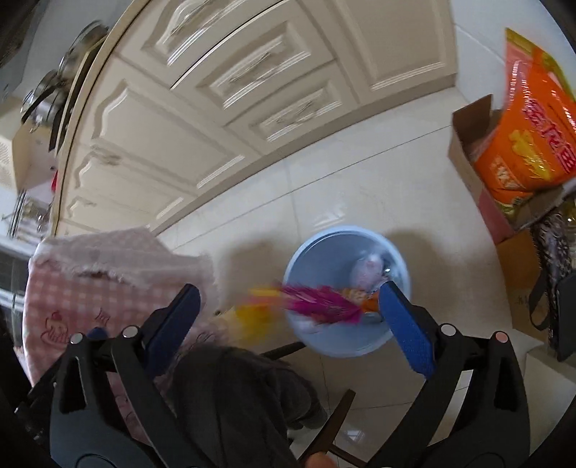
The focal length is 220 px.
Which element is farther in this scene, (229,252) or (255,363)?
(229,252)

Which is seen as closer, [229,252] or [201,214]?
[229,252]

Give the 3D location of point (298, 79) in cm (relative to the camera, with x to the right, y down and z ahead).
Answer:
(2.6, -40.4, 53.5)

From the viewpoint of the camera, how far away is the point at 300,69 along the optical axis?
1.654 feet

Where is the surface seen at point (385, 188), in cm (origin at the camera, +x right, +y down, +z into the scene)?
(30.2, -10.4, 64.9)

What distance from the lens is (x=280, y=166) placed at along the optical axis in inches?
35.26

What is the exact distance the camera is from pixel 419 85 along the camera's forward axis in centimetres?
56.1

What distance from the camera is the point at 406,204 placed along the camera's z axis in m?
0.602

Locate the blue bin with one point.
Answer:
(345, 292)

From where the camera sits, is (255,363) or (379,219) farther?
(379,219)

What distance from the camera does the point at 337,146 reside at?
0.780 meters

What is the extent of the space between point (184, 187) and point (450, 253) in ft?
3.427

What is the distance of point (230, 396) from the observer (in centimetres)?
19.1

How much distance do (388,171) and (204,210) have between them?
885 millimetres

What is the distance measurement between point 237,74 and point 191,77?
0.418 feet

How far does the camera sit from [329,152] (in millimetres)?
790

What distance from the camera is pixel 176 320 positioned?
0.081m

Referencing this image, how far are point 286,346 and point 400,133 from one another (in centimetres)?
75.4
